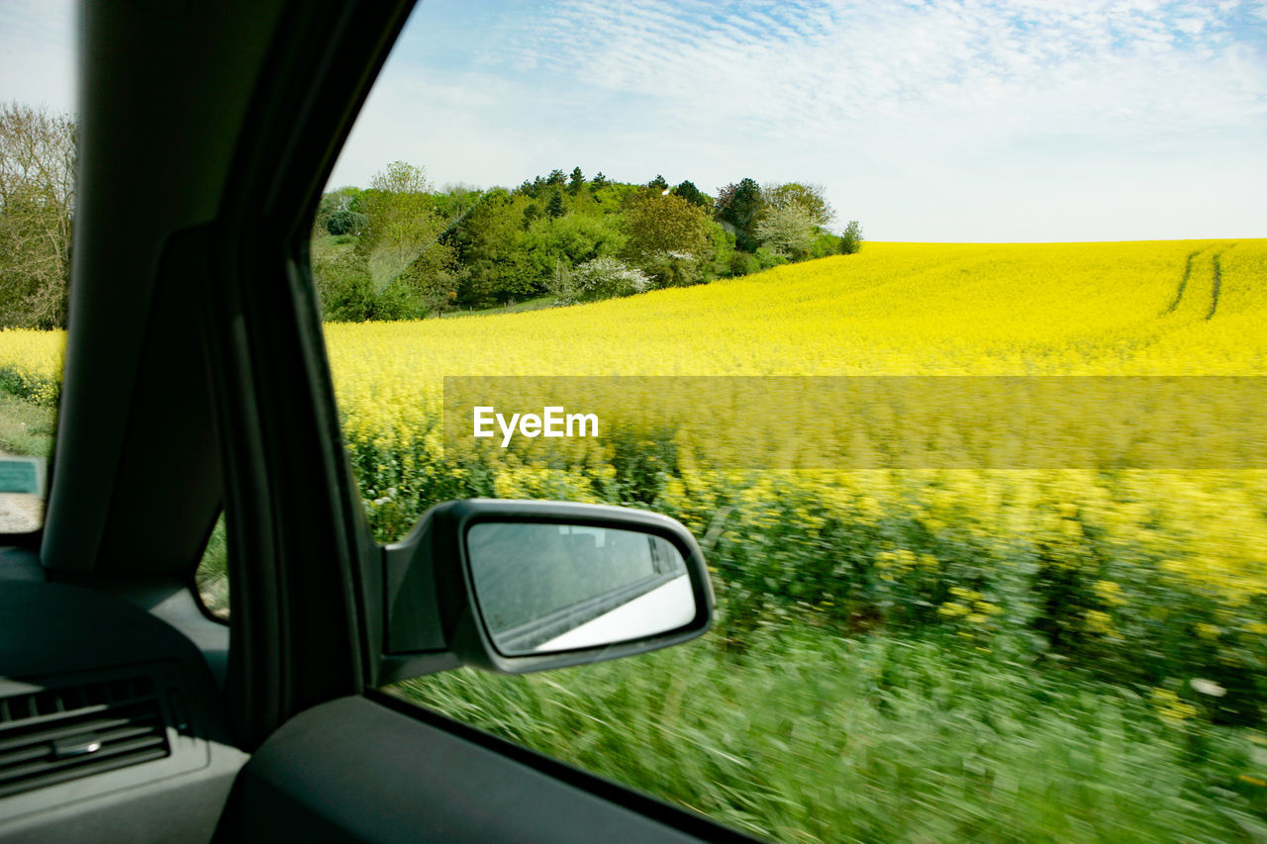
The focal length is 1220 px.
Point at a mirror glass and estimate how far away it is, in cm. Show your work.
Location: (575, 586)
Opposite edges: (471, 578), (692, 594)
Apparent size = √((692 − 471)² + (594 − 578)²) = 222 px
True size ≈ 15.8 cm
Depth = focal length × true size / apparent size = 1220 × 15.8 / 222 = 86.8 cm
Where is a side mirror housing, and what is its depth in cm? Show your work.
Location: (538, 586)
Opposite edges: (384, 599), (706, 576)
Apparent size = √((706 − 384)² + (599 − 576)²) = 323 px
True size ≈ 22.5 cm
Depth = focal length × true size / apparent size = 1220 × 22.5 / 323 = 85.0 cm
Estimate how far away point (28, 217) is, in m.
0.911
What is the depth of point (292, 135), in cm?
79.4
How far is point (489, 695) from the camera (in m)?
1.159
